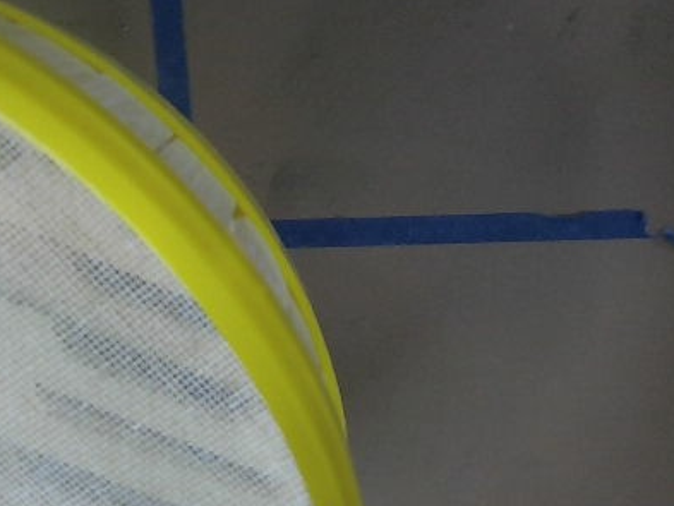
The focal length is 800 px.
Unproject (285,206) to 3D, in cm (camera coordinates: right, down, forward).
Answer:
(-1.7, -1.5, 26.1)

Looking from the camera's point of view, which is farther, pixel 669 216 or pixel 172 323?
pixel 669 216

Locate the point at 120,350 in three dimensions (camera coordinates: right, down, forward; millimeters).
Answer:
(-40, 18, 145)

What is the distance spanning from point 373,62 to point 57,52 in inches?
5.65

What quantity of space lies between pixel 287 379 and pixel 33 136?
0.160 feet

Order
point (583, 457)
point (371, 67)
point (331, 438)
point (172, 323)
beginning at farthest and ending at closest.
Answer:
point (583, 457), point (371, 67), point (172, 323), point (331, 438)

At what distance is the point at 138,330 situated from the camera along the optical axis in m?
0.144

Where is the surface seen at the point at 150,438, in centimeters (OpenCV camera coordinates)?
(-3.6, 3.6, 15.1)

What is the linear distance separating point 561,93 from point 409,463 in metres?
0.138

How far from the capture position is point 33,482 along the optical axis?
0.501ft

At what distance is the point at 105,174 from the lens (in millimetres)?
105

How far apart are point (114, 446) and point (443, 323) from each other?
14.8 cm

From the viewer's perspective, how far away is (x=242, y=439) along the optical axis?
0.149 m

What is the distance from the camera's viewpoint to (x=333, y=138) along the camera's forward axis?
256mm

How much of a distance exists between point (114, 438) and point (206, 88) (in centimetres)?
13.2

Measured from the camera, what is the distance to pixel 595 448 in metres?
0.291

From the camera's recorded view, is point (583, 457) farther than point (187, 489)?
Yes

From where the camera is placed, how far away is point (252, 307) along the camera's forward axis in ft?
0.367

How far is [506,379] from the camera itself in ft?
0.926

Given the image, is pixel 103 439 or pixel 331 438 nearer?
pixel 331 438

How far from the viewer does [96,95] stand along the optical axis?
0.366ft

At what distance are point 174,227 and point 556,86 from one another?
0.180 meters

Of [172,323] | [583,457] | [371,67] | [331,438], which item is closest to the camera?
[331,438]
